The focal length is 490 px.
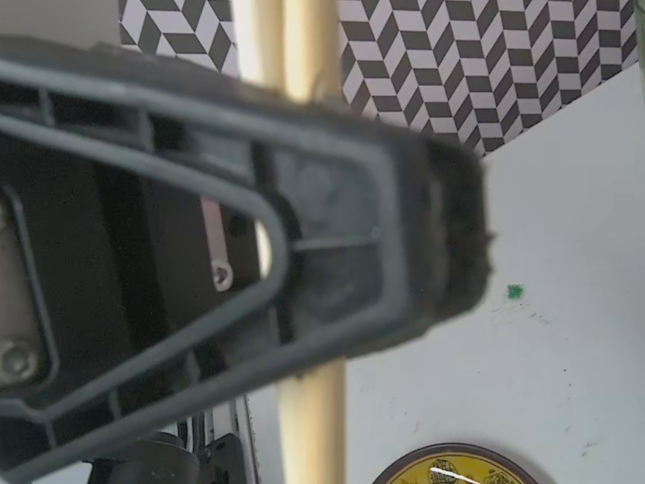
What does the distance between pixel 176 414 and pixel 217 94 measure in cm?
3.9

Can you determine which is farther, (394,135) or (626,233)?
(626,233)

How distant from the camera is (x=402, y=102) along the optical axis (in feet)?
1.756

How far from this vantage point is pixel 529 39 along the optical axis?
20.94 inches

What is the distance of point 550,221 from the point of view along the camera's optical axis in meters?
0.470

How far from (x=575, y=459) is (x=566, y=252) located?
17.3cm

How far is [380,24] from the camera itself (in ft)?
1.593

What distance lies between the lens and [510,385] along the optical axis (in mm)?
383

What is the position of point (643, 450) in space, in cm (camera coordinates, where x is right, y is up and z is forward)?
(20.8, -12.8, 31.9)

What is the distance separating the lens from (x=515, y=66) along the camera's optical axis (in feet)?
1.785

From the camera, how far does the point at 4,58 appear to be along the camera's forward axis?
0.202 ft

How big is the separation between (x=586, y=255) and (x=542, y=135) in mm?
165

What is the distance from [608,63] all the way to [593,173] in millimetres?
155

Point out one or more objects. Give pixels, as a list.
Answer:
- disposable chopsticks (309, 459)

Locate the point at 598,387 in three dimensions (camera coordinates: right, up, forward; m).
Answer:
(0.197, -0.099, 0.356)

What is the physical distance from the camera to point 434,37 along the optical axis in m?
0.505
